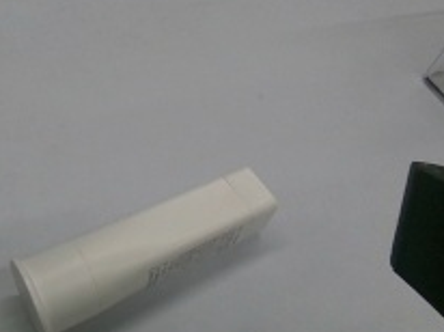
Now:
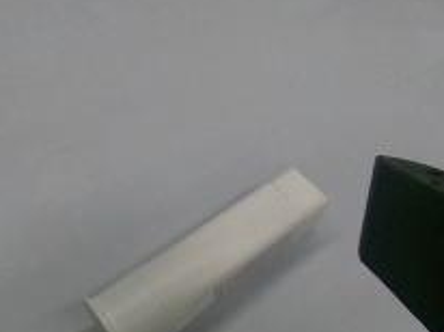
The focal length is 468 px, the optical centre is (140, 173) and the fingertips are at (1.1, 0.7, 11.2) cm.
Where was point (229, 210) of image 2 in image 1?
[178, 196]
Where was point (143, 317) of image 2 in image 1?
[71, 288]
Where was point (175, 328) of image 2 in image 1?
[102, 306]
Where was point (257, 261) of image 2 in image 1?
[198, 253]
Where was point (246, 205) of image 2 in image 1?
[196, 194]
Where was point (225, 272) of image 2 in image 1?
[163, 255]
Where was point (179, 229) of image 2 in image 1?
[127, 213]
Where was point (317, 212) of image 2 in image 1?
[265, 214]
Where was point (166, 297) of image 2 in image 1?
[98, 270]
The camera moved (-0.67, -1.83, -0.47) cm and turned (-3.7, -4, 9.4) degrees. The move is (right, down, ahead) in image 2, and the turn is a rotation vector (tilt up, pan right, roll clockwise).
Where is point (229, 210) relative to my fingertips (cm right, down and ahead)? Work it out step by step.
In image 1: (178, 196)
Lens distortion: small
With the camera's turn undone = (178, 196) rotated by (3.7, 4, -9.4) degrees = (212, 157)
Disparity in y = 157 - 210 = -53 px
Pixels from centre = 157 - 173 = -16 px
Depth = (focal length · move down - pixels from centre · move ahead) / disparity = (468 · (-1.83) - (-16) · (-0.47)) / (-53) = (-856.44 - 7.52) / (-53) = -863.96 / (-53) = 16.3 cm
Right of the camera = (x - centre x) · depth / focal length = (229 - 140) · 16.3 / 468 = 3.1 cm
Down from the camera = (y - centre y) · depth / focal length = (210 - 173) · 16.3 / 468 = 1.3 cm
From the fingertips = (right, down, depth) - fingertips = (3.1, 1.3, 16.3) - (1.1, 0.7, 11.2) = (2.0, 0.6, 5.1) cm
Between the fingers? no
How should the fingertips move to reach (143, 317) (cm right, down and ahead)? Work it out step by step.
In image 1: (71, 288)
Lens distortion: small
With the camera's turn undone = (71, 288) rotated by (3.7, 4, -9.4) degrees = (121, 263)
Disparity in y = 263 - 317 = -54 px
Pixels from centre = 263 - 173 = 90 px
Depth = (focal length · move down - pixels from centre · move ahead) / disparity = (468 · (-1.83) - 90 · (-0.47)) / (-54) = (-856.44 - (-42.3)) / (-54) = -814.14 / (-54) = 15.1 cm
Right of the camera = (x - centre x) · depth / focal length = (143 - 140) · 15.1 / 468 = 0.1 cm
Down from the camera = (y - centre y) · depth / focal length = (317 - 173) · 15.1 / 468 = 4.6 cm
From the fingertips = (right, down, depth) - fingertips = (0.1, 4.6, 15.1) - (1.1, 0.7, 11.2) = (-1.0, 3.9, 3.9) cm
Between the fingers? no
